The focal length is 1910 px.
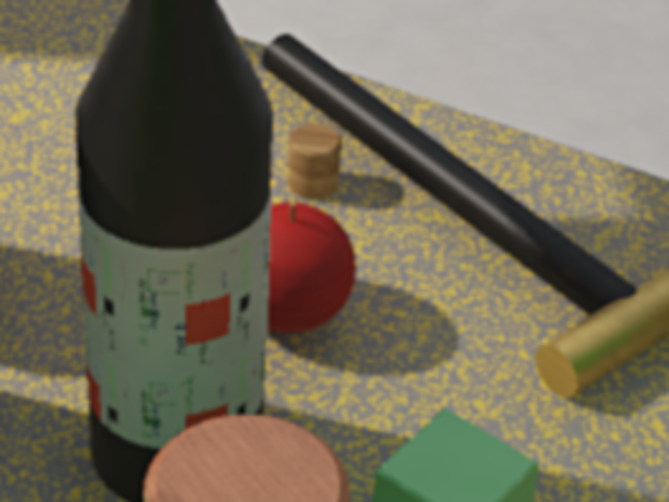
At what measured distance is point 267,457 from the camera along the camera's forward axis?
0.698m

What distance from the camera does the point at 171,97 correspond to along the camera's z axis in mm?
687

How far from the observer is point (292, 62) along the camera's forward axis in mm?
1030

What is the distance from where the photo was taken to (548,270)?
3.025 ft

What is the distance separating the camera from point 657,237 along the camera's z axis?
970 mm
